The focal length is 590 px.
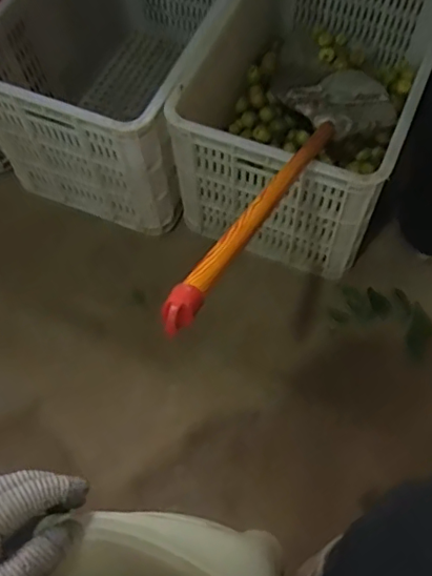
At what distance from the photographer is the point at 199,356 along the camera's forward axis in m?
1.061

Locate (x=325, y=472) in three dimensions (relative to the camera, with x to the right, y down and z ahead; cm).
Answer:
(18.0, 30.3, 94.2)

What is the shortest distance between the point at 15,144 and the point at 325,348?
2.256 ft

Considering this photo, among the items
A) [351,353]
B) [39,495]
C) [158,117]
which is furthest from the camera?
[351,353]

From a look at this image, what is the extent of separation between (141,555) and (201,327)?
0.680m

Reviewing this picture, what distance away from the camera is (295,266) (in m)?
1.122

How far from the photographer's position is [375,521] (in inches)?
21.04

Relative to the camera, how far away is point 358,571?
0.489m

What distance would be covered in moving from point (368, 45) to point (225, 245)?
34.48 inches

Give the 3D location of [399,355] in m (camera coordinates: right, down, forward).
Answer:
(0.330, 0.122, 1.033)

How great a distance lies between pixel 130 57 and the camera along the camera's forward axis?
134.3cm

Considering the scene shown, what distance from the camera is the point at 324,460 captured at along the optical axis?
953 millimetres

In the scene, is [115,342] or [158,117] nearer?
[158,117]

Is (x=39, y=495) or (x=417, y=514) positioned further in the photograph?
(x=417, y=514)

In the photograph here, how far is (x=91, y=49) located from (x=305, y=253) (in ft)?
2.116

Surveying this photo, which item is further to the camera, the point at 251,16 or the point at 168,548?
the point at 251,16

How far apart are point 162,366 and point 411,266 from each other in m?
0.501

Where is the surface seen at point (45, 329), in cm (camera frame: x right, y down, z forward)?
(-32.0, 8.0, 112.0)

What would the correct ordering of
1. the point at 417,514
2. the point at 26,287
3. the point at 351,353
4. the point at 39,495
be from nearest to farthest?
the point at 39,495
the point at 417,514
the point at 351,353
the point at 26,287

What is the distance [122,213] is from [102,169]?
0.135 m

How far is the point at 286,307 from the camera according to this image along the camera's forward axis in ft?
3.606

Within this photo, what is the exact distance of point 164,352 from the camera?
3.474 feet

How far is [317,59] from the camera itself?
118.6 cm
